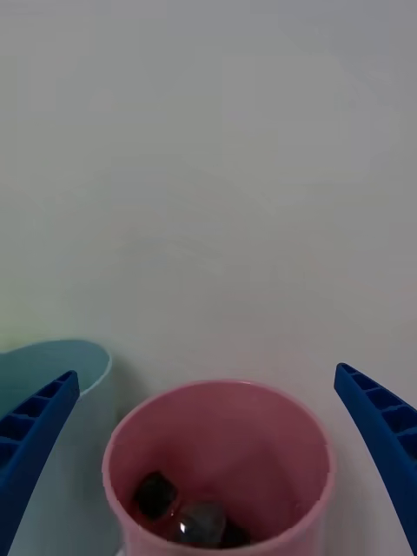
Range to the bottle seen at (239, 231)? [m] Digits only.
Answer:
not visible
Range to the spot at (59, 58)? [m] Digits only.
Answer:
0.353
